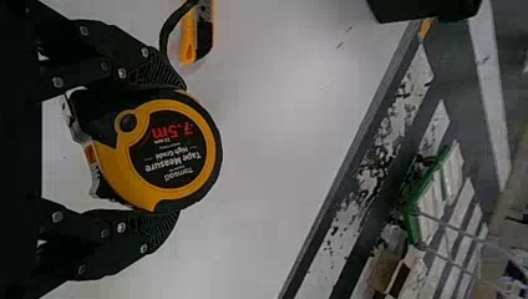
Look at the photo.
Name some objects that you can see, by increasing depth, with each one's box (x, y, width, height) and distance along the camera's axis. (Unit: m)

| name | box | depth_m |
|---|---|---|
| orange utility knife | [179, 0, 35, 65] | 0.271 |
| green metal frame | [402, 145, 51, 102] | 2.097 |

